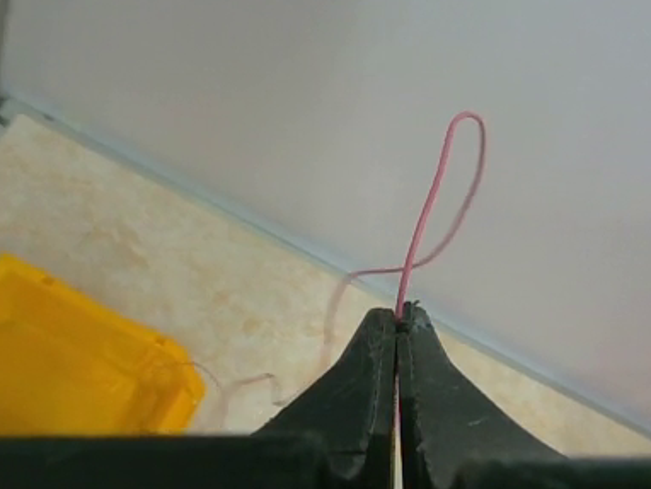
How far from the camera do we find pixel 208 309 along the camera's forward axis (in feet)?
2.033

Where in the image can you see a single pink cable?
(440, 193)

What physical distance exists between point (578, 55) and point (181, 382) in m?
0.379

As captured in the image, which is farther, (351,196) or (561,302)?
(561,302)

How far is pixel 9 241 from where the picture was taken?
0.565 m

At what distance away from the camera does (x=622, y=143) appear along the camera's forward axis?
47.5 centimetres

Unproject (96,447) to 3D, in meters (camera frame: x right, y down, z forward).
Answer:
(-0.012, 0.010, 0.036)

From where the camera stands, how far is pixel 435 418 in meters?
0.084

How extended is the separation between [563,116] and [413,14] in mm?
134

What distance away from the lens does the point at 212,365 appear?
600mm

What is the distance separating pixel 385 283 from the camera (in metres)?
0.716

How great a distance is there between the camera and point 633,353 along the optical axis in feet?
2.324

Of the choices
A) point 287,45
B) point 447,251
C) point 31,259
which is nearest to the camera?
point 287,45

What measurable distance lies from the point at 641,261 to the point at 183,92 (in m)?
0.428

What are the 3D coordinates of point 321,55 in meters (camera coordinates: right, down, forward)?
(-0.002, -0.139, 0.489)

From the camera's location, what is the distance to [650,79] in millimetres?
424

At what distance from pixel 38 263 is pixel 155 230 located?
0.103m

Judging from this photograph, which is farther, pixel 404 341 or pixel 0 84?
pixel 0 84
